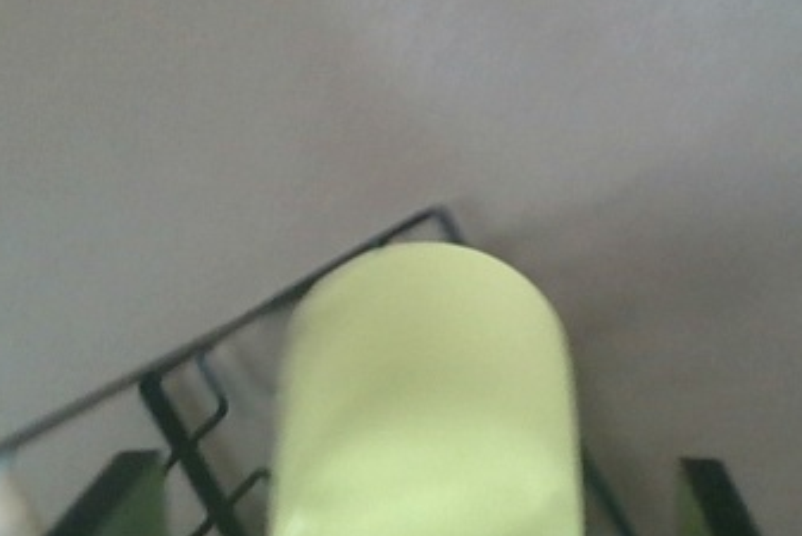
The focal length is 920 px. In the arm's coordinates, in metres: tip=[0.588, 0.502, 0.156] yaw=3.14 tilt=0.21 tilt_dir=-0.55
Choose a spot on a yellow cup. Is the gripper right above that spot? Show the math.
Yellow cup: at (424, 465)
Spot straight below the gripper: (429, 480)
Error right in the image ≈ -0.002 m
Error up in the image ≈ 0.002 m
Image right, in the arm's axes = (cos(yaw), sin(yaw)) = (cos(3.14), sin(3.14)) = (-1.000, 0.002)
Image up, in the arm's axes = (-sin(yaw), cos(yaw)) = (-0.002, -1.000)
Move = error right × image right + error up × image up = -0.002 × (-1.000, 0.002) + 0.002 × (-0.002, -1.000) = (0.002, -0.002) m
Goal = tip + move = (0.588, 0.502) + (0.002, -0.002) = (0.590, 0.500) m
Length of the move = √(0.002² + (-0.002)²) = 0.003 m
Lined up (within 0.02 m)? 0.003 < 0.02, so yes
